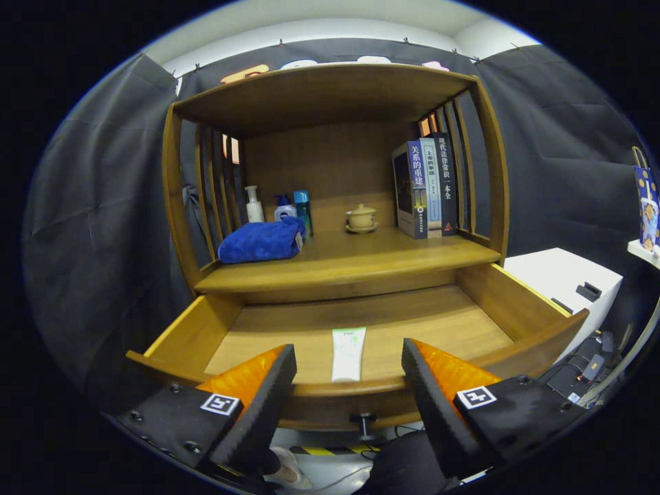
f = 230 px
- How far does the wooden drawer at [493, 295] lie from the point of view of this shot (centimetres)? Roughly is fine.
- Approx. 32 cm.
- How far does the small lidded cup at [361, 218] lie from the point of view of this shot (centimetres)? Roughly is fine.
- Approx. 61 cm.
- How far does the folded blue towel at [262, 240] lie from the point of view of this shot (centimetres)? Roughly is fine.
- Approx. 46 cm.
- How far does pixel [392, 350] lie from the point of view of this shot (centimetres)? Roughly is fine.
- Approx. 30 cm.
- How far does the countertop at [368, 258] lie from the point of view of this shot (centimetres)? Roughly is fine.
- Approx. 41 cm.
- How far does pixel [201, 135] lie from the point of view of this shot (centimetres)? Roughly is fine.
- Approx. 41 cm.
